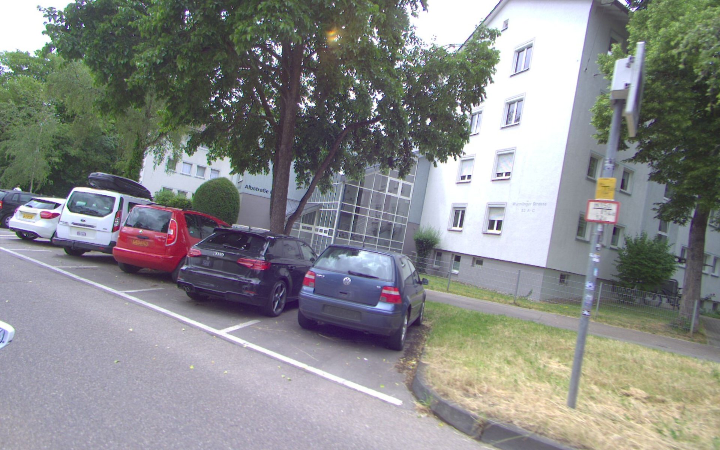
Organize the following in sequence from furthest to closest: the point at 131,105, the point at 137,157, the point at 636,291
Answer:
the point at 137,157
the point at 636,291
the point at 131,105

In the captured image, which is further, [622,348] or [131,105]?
[131,105]

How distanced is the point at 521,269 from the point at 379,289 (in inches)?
527

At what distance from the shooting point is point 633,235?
17.9 meters

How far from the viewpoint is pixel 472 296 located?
47.0ft

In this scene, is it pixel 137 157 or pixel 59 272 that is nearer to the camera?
pixel 59 272

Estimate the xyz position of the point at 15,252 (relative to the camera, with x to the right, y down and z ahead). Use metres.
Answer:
(-8.47, 0.41, 9.06)

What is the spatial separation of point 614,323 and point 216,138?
50.5 ft

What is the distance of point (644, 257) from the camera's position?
50.2ft

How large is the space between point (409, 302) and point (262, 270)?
2.45 m

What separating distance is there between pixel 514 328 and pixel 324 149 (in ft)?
36.0

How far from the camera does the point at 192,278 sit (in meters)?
6.04

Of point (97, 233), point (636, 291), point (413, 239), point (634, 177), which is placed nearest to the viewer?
point (97, 233)

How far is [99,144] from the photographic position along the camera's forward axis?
130 feet

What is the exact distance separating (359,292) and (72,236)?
27.2 ft

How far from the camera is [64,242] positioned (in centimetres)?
912

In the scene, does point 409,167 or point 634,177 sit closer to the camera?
point 409,167

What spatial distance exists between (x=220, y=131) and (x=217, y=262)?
857cm

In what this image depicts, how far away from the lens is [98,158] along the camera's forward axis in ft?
126

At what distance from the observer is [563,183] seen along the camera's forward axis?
1548 cm

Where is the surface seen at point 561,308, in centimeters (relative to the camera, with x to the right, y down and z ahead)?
(744, 264, 1374)

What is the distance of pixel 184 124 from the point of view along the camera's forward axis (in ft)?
41.7

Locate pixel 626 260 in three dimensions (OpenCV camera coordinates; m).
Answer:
(11.38, 1.06, 15.90)
